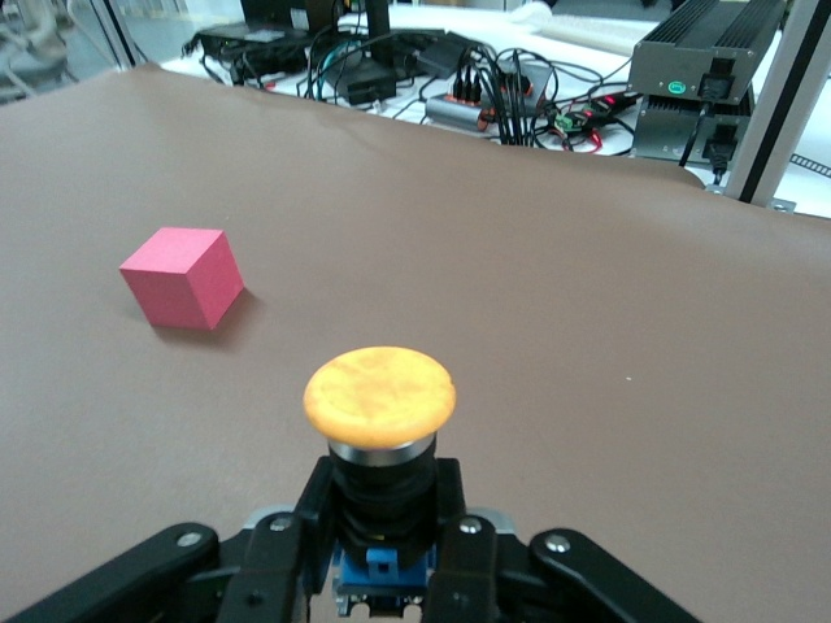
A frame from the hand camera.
<question>the depth at the red cube at (183, 278)? A rough figure will do.</question>
<answer>~37 cm</answer>
<question>What width must the gripper clear to close on the red cube at (183, 278)? A rough figure will do.</question>
<answer>~8 cm</answer>
